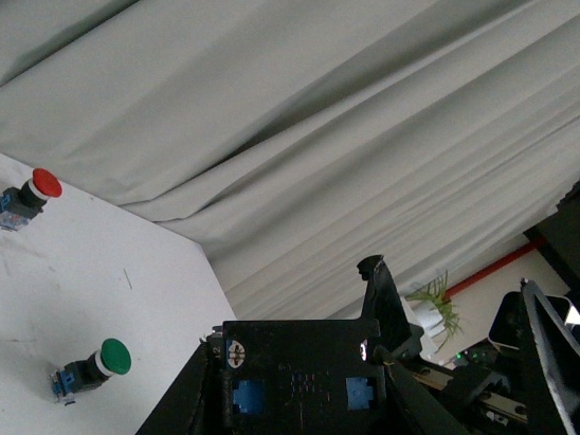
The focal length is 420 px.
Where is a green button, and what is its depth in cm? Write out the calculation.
Pixel: (115, 357)
Opposite edges: (115, 339), (115, 373)
Apparent span = 373 - 339 = 34 px
Physical span ≈ 3.5 cm
Depth = focal length · physical span / apparent span = 420 · 3.5 / 34 = 43.2 cm
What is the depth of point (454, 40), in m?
0.713
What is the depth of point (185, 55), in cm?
51.2
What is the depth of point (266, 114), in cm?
68.8
